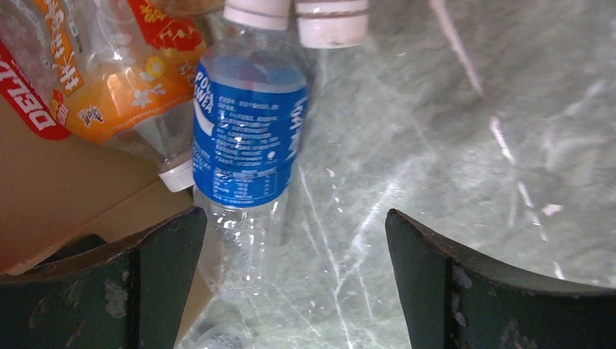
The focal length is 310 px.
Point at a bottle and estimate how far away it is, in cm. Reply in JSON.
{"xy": [250, 89], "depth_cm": 14.5}
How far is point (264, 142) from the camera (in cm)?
16.0
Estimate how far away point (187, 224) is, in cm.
12.7
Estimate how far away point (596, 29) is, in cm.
13.1
